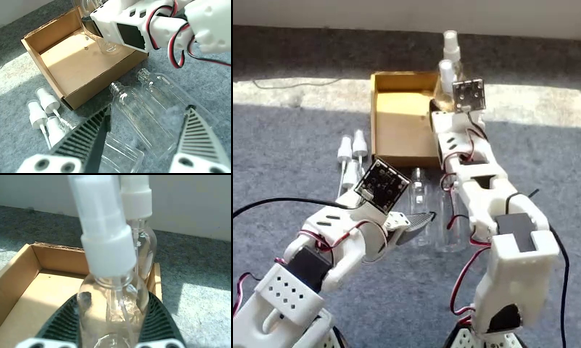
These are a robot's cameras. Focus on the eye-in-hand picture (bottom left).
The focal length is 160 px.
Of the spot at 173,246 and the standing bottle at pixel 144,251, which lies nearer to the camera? standing bottle at pixel 144,251
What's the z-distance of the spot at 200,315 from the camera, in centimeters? 18.0
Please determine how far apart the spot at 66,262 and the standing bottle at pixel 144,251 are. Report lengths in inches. 4.3
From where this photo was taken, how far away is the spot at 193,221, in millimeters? 276
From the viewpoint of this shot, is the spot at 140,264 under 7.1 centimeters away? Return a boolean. false
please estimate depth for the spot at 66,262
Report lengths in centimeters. 19.8
